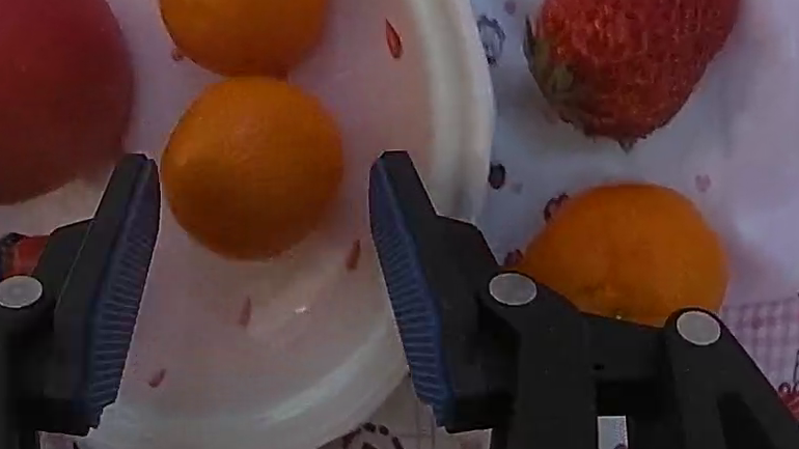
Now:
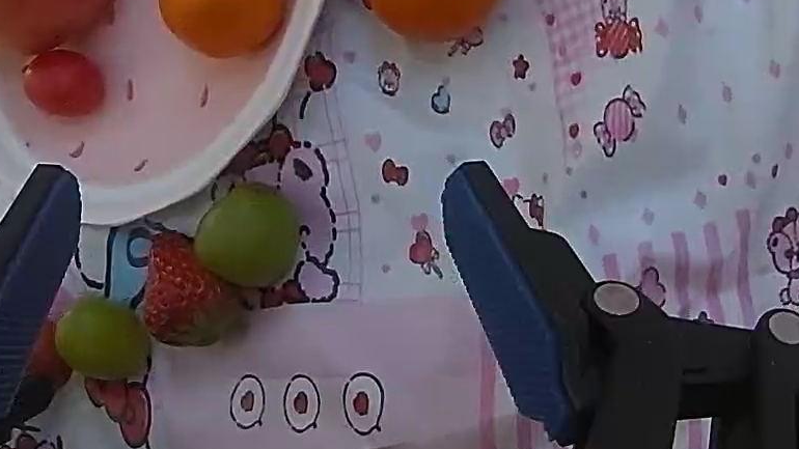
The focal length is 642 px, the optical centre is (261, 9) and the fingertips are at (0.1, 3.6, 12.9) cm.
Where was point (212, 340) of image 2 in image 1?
out of view
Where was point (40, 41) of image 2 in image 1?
[10, 190]
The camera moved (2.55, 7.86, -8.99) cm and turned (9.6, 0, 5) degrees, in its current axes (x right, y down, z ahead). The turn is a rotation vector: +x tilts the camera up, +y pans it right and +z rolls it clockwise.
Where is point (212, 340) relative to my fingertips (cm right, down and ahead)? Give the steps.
In image 1: out of view, so can't triangulate
Estimated depth ≈ 18.3 cm
Right of the camera ≈ -1.5 cm
Down from the camera ≈ 10.5 cm
Offset = (right, down, depth) - fingertips = (-1.5, 10.5, 18.3) - (0.1, 3.6, 12.9) = (-1.6, 6.9, 5.4) cm
Between the fingers? no
